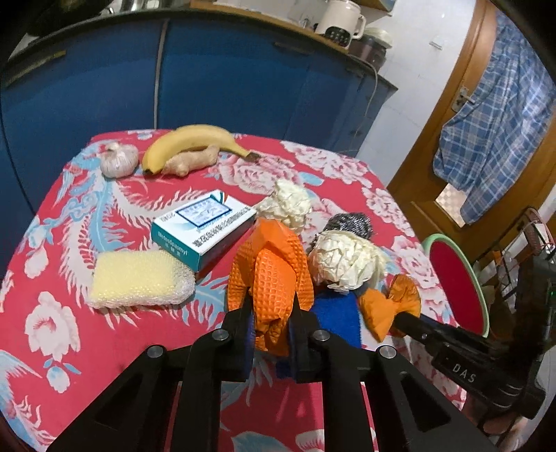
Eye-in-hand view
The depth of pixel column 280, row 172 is 297 mm.
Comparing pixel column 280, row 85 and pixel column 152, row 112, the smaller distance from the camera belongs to pixel column 152, row 112.
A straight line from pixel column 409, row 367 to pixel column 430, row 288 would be 250 mm long.
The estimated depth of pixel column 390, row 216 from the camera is 309 mm.
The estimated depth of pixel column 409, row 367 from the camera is 53 mm.
